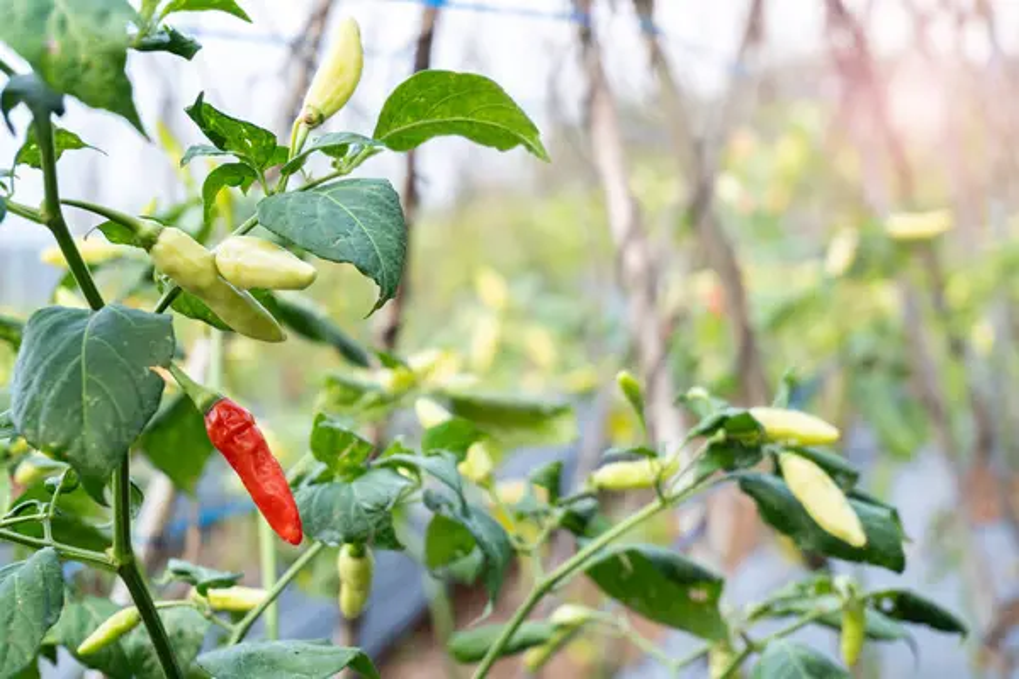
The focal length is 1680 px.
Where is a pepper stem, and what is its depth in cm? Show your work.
Pixel: (123, 219)
Edge pixels: (63, 199), (157, 238)
Span in the image = sqrt((157 - 63)^2 + (238 - 199)^2) = 102 px
True span ≈ 2.5 cm
Distance from the camera = focal length * true span / span in the image = 1680 * 2.5 / 102 = 41.2 cm
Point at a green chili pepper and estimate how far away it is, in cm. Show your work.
Pixel: (262, 265)
Edge pixels: (216, 253), (315, 277)
Span in the image = sqrt((315 - 216)^2 + (277 - 253)^2) = 102 px
True span ≈ 2.5 cm
Distance from the camera = focal length * true span / span in the image = 1680 * 2.5 / 102 = 41.2 cm
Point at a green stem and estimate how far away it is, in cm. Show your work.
Pixel: (56, 213)
Edge pixels: (34, 117), (94, 309)
Span in the image = sqrt((94 - 34)^2 + (309 - 117)^2) = 201 px
True span ≈ 4.7 cm
Distance from the camera = focal length * true span / span in the image = 1680 * 4.7 / 201 = 39.3 cm
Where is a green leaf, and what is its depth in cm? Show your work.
Pixel: (89, 384)
Edge pixels: (60, 457), (121, 306)
Span in the image = sqrt((121 - 60)^2 + (457 - 306)^2) = 163 px
True span ≈ 3.8 cm
Distance from the camera = focal length * true span / span in the image = 1680 * 3.8 / 163 = 39.2 cm
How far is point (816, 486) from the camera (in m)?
0.545
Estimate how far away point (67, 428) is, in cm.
38.6
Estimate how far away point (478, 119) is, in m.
0.471
